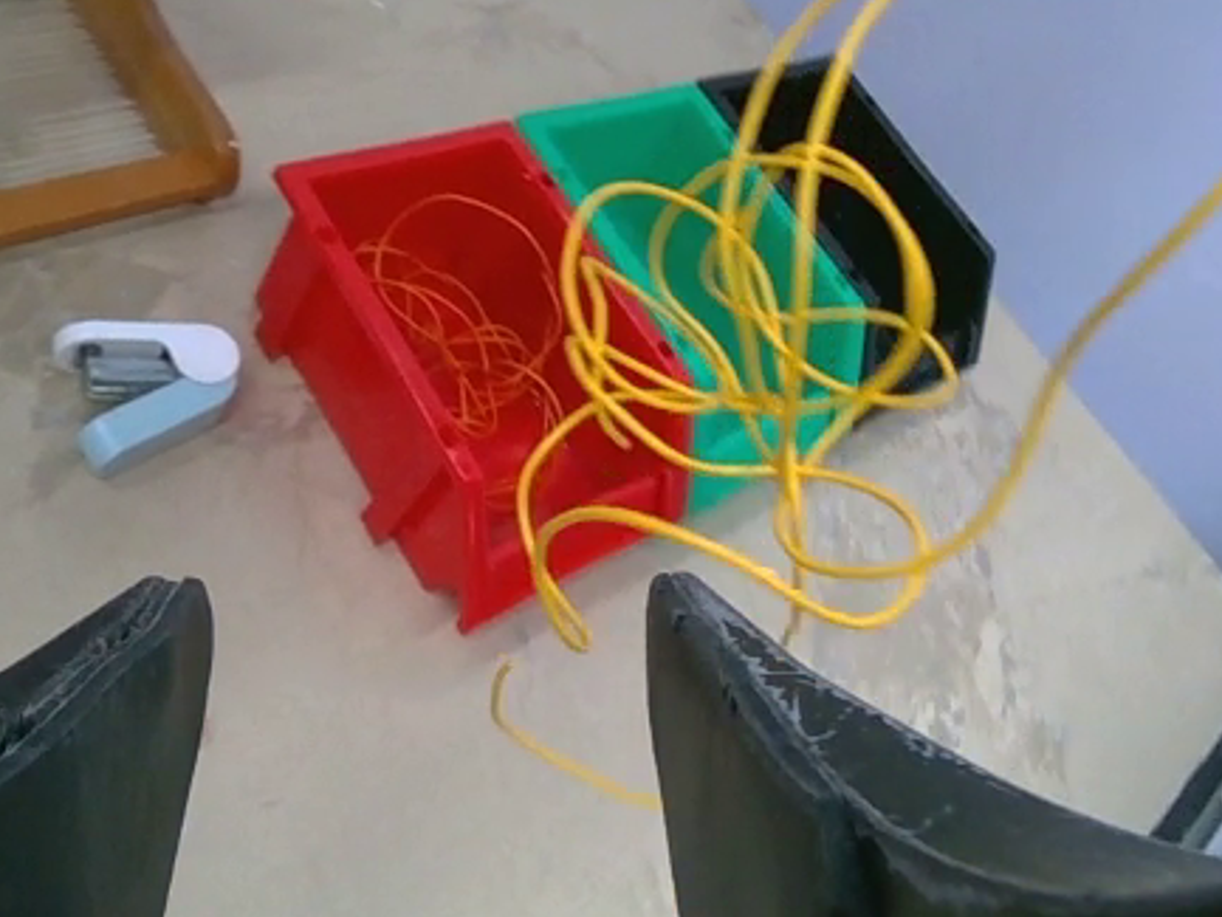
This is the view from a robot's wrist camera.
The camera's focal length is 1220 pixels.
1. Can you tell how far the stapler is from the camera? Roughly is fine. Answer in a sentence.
From where the picture was taken, the stapler is about 453 millimetres away.
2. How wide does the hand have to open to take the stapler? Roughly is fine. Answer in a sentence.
The real width of the stapler is roughly 57 millimetres.
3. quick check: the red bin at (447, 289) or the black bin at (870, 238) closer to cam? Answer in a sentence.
Weighing the red bin at (447, 289) against the black bin at (870, 238) for camera distance, the nearer is the red bin.
